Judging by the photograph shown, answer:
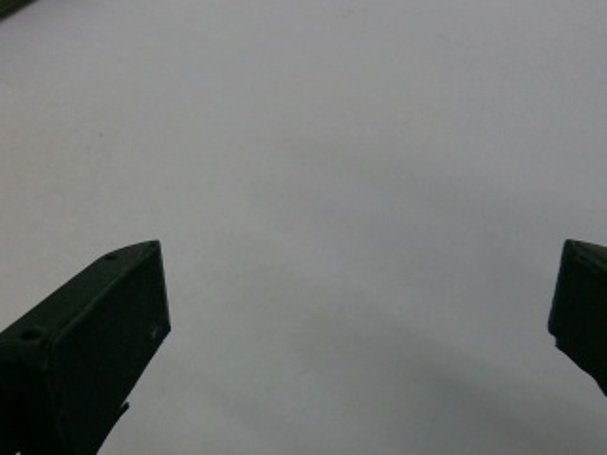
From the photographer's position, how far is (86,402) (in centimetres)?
6.5

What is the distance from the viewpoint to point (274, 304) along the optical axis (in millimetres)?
142

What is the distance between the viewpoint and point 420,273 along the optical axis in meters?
0.146

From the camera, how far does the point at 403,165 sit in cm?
17.5

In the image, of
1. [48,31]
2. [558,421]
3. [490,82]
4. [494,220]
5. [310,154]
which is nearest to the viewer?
[558,421]

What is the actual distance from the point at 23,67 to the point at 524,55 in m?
0.270

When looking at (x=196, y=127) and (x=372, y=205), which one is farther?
(x=196, y=127)

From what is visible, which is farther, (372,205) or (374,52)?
(374,52)

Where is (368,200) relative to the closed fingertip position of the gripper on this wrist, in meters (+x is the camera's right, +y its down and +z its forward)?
(0.013, -0.018, 0.053)

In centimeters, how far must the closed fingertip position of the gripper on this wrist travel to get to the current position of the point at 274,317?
4.4

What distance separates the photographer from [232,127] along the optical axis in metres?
0.193

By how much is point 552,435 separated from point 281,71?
0.193 meters

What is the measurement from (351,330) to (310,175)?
0.228 feet

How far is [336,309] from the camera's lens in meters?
0.140

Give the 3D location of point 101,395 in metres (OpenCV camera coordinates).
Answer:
(-0.033, 0.028, 0.069)

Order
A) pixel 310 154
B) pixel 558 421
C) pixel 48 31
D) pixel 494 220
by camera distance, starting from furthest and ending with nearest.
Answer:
pixel 48 31 → pixel 310 154 → pixel 494 220 → pixel 558 421

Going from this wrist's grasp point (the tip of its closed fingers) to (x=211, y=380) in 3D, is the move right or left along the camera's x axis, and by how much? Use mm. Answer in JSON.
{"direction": "left", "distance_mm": 42}

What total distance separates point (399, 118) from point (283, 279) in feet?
0.319

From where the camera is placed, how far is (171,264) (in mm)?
154

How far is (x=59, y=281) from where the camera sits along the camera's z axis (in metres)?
0.152

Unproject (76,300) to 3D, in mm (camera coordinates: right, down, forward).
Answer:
(-36, 12, 67)

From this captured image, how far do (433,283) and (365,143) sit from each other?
0.238 ft

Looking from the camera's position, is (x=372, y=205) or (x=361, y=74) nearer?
(x=372, y=205)

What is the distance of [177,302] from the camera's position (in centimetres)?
14.5

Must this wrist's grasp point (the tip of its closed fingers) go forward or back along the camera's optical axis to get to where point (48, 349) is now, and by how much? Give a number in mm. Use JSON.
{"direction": "back", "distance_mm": 55}

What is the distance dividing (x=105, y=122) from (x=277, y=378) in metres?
0.149

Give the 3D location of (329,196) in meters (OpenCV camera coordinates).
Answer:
(0.011, -0.013, 0.168)
